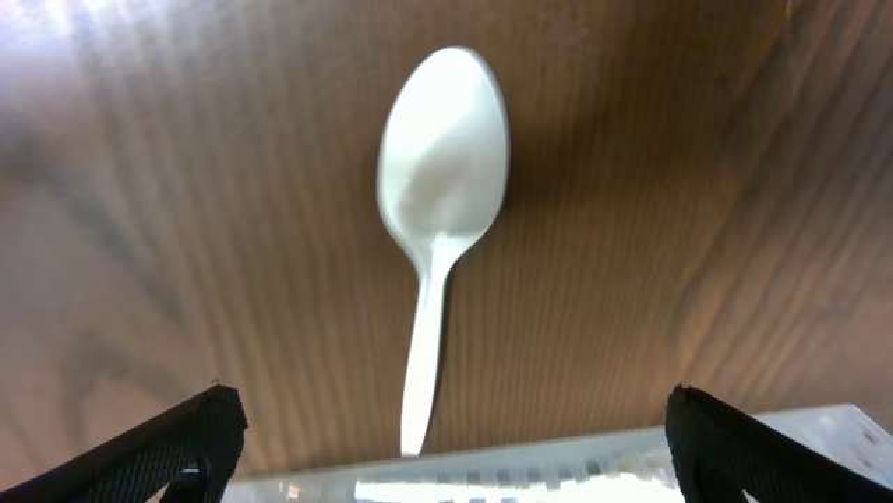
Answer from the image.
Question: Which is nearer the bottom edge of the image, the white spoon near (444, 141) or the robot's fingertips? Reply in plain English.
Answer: The robot's fingertips are nearer the bottom of the image than the white spoon near (444, 141).

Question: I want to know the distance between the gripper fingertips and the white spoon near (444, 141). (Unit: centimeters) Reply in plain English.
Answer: The straight-line distance between the gripper tips and the white spoon near (444, 141) is 7.3 cm.

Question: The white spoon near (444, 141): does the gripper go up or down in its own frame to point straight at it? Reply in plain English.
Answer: In the gripper frame, pointing straight at the white spoon near (444, 141) requires the gripper to move up.

